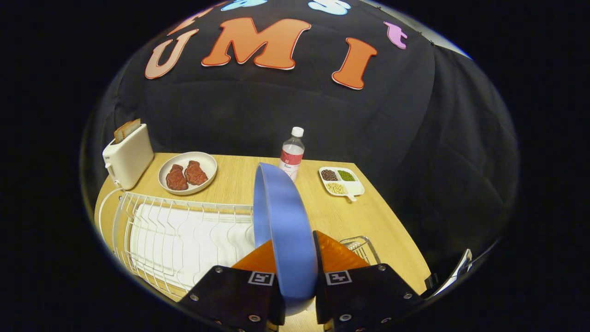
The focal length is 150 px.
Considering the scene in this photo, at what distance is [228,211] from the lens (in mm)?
309

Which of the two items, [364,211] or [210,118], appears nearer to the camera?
[364,211]

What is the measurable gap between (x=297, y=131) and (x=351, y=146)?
1.393ft

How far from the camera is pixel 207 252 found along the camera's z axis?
0.680 feet

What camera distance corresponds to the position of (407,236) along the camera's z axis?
1.133 feet

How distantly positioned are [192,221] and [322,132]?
22.72 inches

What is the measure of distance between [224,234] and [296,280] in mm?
253

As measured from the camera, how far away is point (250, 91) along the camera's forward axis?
1.437ft

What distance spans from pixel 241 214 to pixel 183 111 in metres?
0.50

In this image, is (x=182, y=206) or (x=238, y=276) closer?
(x=238, y=276)

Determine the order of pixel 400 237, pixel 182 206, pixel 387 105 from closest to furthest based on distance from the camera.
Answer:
pixel 182 206 < pixel 400 237 < pixel 387 105

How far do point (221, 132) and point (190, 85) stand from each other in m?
0.27

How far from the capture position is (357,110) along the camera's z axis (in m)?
0.56

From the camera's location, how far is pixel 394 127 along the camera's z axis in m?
0.62

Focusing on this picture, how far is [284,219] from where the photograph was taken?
97 mm

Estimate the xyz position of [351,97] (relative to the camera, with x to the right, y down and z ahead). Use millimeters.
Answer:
(216, -353, 518)

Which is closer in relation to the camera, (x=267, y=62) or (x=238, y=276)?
(x=238, y=276)

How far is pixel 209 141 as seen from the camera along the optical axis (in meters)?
0.52

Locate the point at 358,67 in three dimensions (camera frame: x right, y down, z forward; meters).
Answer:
(0.238, -0.481, 0.420)

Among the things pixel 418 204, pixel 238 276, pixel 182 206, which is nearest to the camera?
pixel 238 276

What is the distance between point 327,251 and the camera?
97mm

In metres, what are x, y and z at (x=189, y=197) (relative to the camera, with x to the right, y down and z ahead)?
(-0.277, 0.074, 0.304)

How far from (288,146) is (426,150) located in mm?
781
